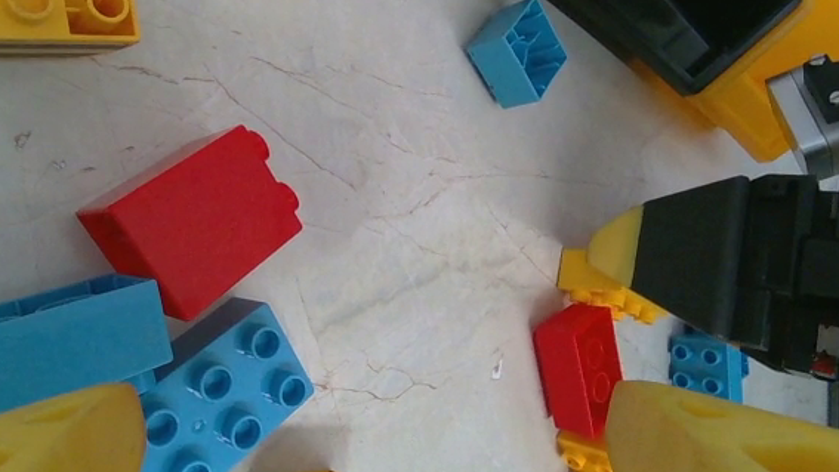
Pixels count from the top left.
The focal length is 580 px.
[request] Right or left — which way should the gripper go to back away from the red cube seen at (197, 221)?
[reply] right
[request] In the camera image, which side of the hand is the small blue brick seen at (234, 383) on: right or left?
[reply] left
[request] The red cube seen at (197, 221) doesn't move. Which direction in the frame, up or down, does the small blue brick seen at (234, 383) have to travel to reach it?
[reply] up
